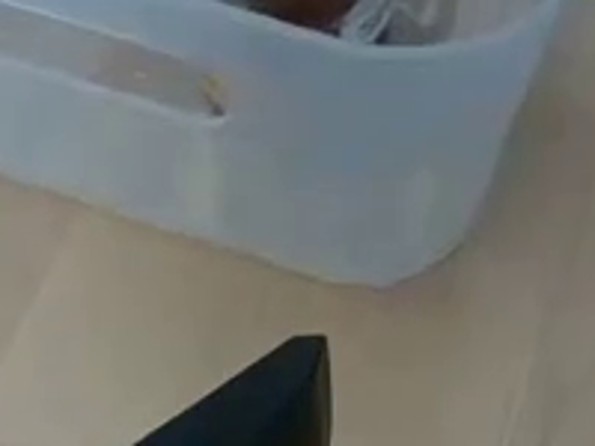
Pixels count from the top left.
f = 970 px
Operator: please estimate depth for the point at (156,272)
Tell me briefly.
Robot: Looks like 19.1cm.
Operator: Depth of the point at (391,162) from the viewer? Tell me briefly.
Robot: Around 15.1cm.
Operator: Would you say the point at (293,209) lies more than 31cm from where the camera is? True or false?
Robot: False
Operator: So is the point at (498,414) further from the camera than 10cm, would you say? True or false?
Robot: True
Operator: How far away does the point at (322,236) sit from the point where this was shot? Tell me briefly.
Robot: It's 17.7cm away.
Operator: From the camera's point of view, is the point at (397,170) more than 20cm away? True or false?
Robot: False
Operator: I need to know if the point at (171,221) is closer than 10cm to the camera. True or false?
Robot: False
